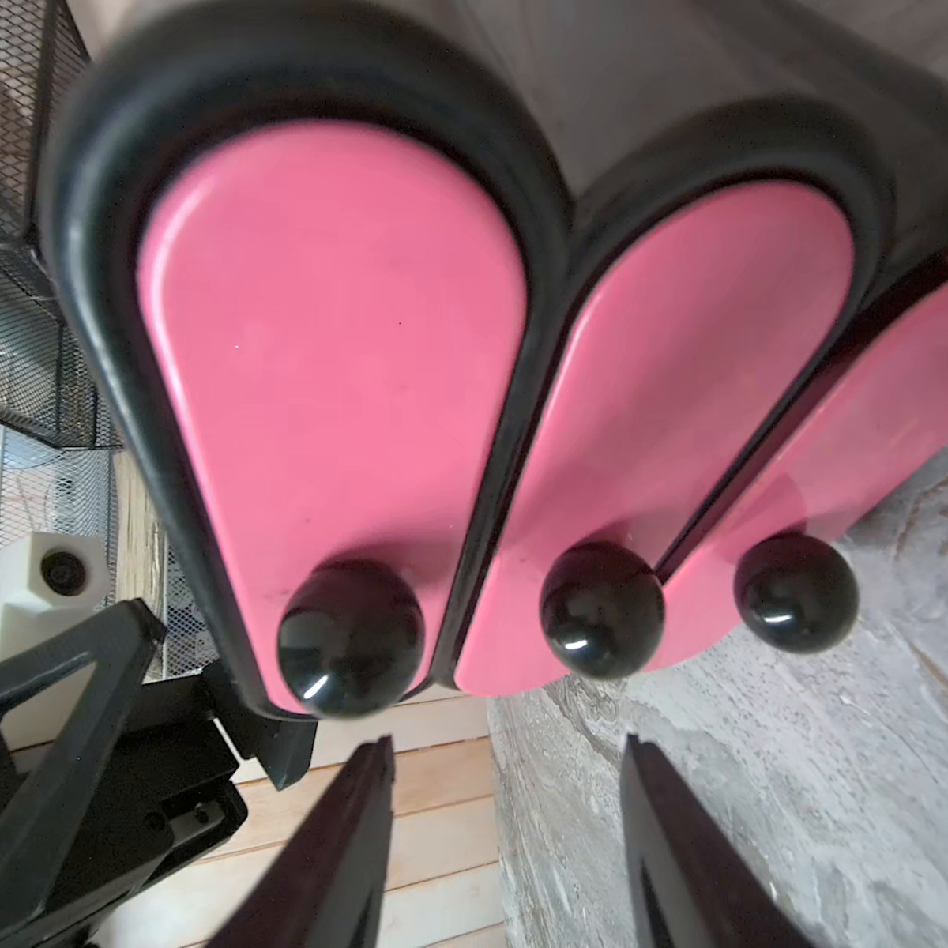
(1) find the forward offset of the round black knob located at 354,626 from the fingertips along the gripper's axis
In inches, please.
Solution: around 0.8in
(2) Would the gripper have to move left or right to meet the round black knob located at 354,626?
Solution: left
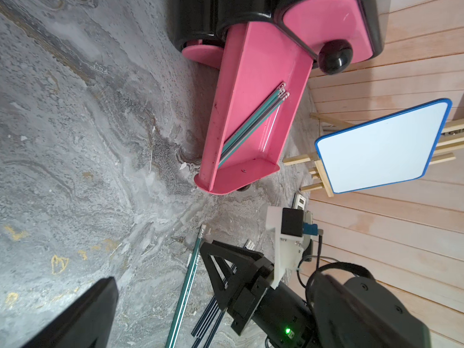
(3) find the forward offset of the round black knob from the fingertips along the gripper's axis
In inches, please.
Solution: around 6.2in
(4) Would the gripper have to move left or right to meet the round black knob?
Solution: right
